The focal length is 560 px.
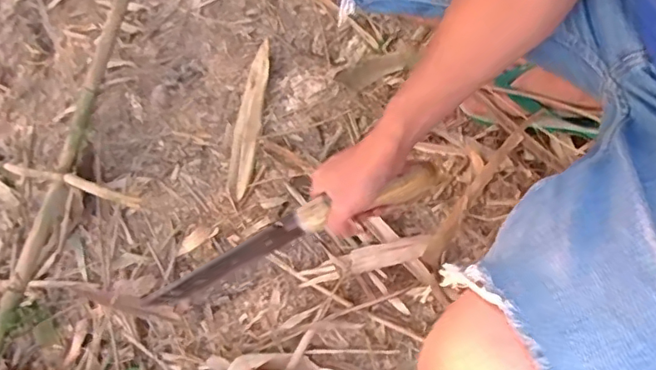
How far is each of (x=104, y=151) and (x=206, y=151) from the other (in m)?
0.225

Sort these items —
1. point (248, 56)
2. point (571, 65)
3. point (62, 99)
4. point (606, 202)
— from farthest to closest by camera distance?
1. point (62, 99)
2. point (248, 56)
3. point (571, 65)
4. point (606, 202)

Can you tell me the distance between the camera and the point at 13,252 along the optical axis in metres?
1.114

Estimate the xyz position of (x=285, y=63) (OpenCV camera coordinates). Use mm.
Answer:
(-70, -202, 930)

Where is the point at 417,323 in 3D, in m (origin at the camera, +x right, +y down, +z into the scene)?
(0.113, 0.175, 0.705)

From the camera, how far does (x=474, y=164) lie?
2.436ft

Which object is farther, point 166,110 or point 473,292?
point 166,110

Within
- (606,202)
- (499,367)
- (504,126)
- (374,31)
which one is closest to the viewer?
(499,367)

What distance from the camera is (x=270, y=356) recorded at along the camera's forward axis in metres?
0.737

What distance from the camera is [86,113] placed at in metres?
0.973

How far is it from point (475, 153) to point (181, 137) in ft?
1.631

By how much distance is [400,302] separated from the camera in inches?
28.00

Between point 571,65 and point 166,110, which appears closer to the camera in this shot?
point 571,65

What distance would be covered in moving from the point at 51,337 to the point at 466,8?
2.897ft

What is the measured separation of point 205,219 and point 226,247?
6.2cm

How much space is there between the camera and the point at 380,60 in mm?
844

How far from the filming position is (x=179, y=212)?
89.4 centimetres

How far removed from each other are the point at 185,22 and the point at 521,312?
94.0 centimetres

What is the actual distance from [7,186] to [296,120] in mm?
691

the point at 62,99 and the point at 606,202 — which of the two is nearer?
the point at 606,202

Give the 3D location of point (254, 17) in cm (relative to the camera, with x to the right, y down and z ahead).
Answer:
(-13.2, -29.9, 99.6)

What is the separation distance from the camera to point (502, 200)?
717 millimetres

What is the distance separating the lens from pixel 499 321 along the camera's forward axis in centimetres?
28.6
